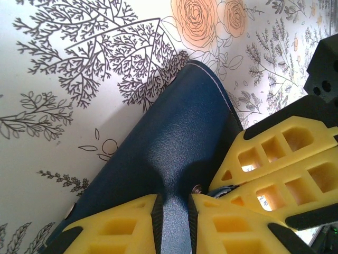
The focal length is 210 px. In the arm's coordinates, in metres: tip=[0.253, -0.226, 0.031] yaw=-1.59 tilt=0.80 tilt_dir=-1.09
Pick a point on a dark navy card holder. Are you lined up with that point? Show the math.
Dark navy card holder: at (179, 137)
Where the gripper would land if lowered vertically: (164, 197)
Gap right in the image ≈ 0.010 m
Gap up in the image ≈ 0.028 m
Image right, in the arm's axes = (cos(yaw), sin(yaw)) = (cos(-1.59), sin(-1.59)) = (-0.019, -1.000)
Image up, in the arm's axes = (-sin(yaw), cos(yaw)) = (1.000, -0.019)
Move = gap right × image right + gap up × image up = 0.010 × (-0.019, -1.000) + 0.028 × (1.000, -0.019) = (0.028, -0.011) m
New position = tip + move = (0.253, -0.226) + (0.028, -0.011) = (0.281, -0.237) m
Length of the move = √(0.028² + (-0.011)²) = 0.030 m
Lined up (within 0.02 m)? 0.030 ≥ 0.02, so no
